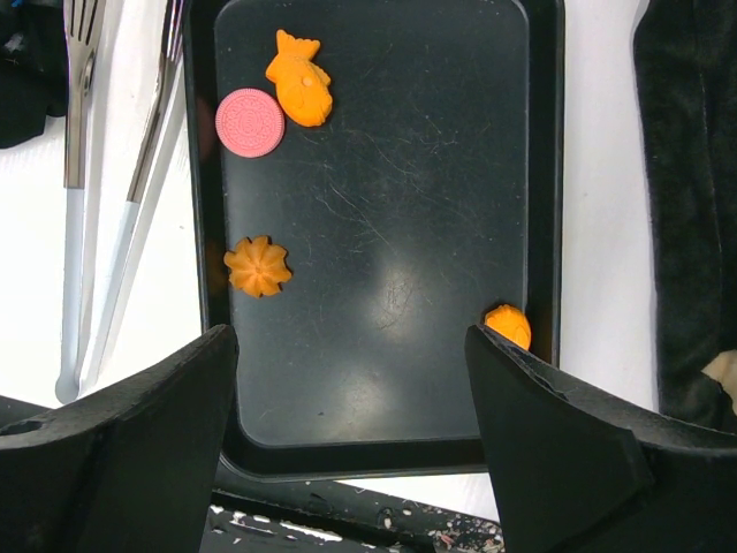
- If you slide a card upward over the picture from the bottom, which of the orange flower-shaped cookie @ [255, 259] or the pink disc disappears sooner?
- the orange flower-shaped cookie
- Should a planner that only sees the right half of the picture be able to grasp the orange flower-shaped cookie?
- no
